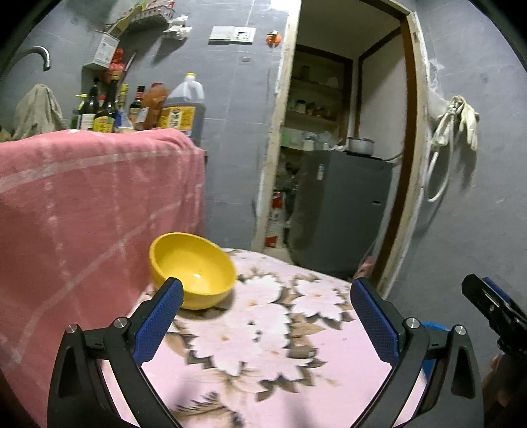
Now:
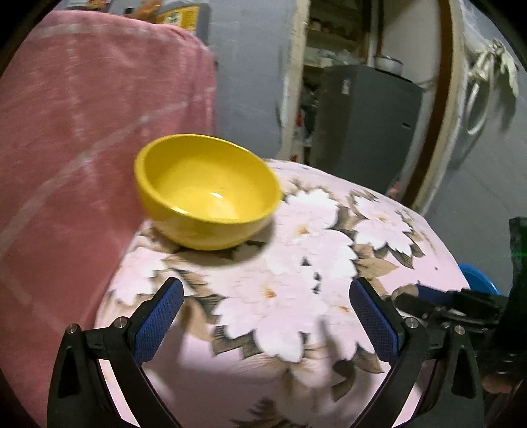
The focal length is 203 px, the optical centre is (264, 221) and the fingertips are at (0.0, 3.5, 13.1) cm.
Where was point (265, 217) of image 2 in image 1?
[226, 292]
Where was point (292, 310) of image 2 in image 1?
[238, 349]
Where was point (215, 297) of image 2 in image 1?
[190, 335]
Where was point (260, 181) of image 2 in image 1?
[225, 270]
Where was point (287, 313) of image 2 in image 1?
[234, 350]
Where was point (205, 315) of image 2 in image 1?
[183, 343]
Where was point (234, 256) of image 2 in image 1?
[204, 315]
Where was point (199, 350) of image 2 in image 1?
[177, 361]
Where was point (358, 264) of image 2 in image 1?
[291, 326]
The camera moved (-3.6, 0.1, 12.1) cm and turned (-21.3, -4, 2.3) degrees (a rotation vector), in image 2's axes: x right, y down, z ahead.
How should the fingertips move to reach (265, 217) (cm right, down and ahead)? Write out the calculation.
Same point in image 1: (226, 292)
Lens distortion: too large to triangulate
Depth by eye ~ 16.3 cm
Right of the camera = (x - centre x) * depth / focal length = (265 - 264) * 16.3 / 203 = 0.1 cm
Down from the camera = (y - centre y) * depth / focal length = (217 - 221) * 16.3 / 203 = -0.3 cm
Offset = (right, down, depth) - fingertips = (0.1, -0.3, 16.3) - (0.0, 3.5, 13.1) = (0.1, -3.8, 3.2) cm
Between the fingers? no
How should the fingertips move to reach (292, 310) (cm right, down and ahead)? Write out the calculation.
Same point in image 1: (238, 349)
Lens distortion: too large to triangulate
Depth by eye ~ 15.7 cm
Right of the camera ~ 2.4 cm
Down from the camera ~ 7.4 cm
Offset = (right, down, depth) - fingertips = (2.4, 7.4, 15.7) - (0.0, 3.5, 13.1) = (2.4, 3.9, 2.6) cm
Between the fingers? no
